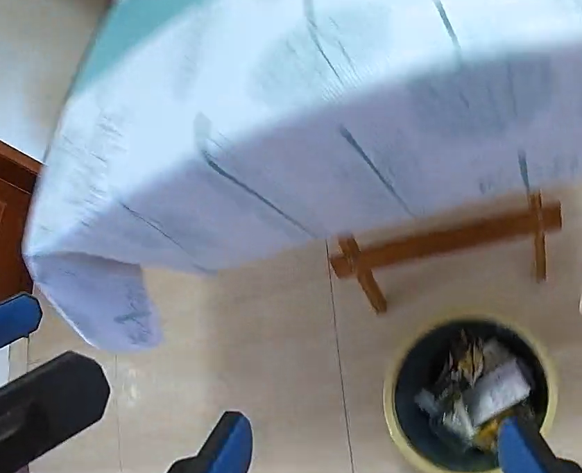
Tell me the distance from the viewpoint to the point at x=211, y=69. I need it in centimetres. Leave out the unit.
31

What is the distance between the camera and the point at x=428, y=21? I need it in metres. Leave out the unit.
0.22

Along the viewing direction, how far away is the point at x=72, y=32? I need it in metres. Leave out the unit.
2.42

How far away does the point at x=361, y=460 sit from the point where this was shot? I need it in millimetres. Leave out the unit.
764

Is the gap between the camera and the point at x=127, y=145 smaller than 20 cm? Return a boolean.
False

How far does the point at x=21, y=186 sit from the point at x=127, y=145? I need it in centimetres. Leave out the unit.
226

